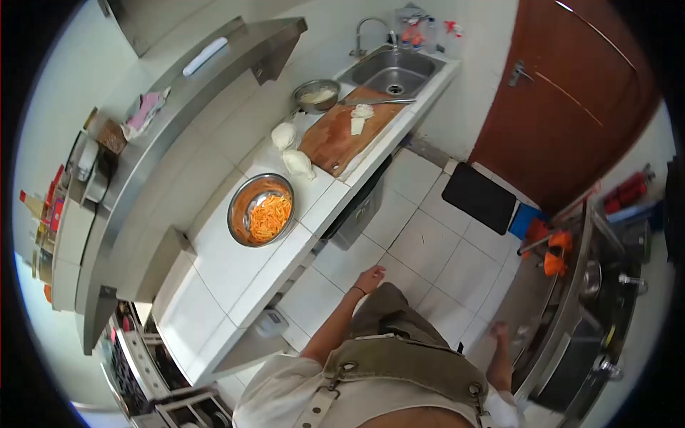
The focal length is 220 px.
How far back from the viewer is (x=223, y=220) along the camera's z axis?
0.597m

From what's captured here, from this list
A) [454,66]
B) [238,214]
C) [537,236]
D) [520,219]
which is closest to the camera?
[238,214]

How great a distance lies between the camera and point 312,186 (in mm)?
681

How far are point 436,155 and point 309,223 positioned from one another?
1.427 m

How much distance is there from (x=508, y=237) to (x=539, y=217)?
1.213 feet

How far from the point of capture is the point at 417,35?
836 millimetres

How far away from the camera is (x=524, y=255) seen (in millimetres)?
1233

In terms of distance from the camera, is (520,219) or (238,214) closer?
(238,214)

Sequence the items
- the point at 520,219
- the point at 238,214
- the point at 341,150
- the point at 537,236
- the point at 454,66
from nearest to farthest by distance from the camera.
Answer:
1. the point at 238,214
2. the point at 341,150
3. the point at 454,66
4. the point at 537,236
5. the point at 520,219

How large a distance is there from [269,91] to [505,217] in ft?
5.812

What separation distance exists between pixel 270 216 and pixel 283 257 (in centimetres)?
13.8

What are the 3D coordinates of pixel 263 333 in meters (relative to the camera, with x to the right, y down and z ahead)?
(-0.491, 0.709, 1.064)

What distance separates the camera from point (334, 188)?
67.4 centimetres

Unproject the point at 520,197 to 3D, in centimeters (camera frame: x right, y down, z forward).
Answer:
(146.2, -12.6, 141.3)

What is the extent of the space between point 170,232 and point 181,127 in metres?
0.499

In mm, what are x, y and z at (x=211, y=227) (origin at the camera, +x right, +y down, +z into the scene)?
(-440, 51, 610)

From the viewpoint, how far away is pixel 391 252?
1.439m

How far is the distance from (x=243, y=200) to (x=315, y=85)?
0.553 meters

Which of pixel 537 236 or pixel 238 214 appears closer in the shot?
pixel 238 214

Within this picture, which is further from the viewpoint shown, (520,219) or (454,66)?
(520,219)

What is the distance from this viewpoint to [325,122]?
0.753 metres

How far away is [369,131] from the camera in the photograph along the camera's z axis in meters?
0.717

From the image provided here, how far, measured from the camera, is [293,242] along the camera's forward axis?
62.9cm
